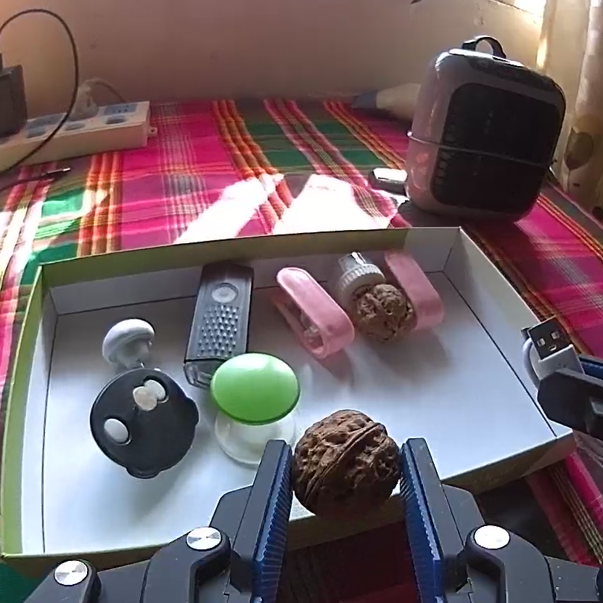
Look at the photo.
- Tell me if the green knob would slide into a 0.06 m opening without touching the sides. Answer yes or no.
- Yes
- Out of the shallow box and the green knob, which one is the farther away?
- The shallow box is further.
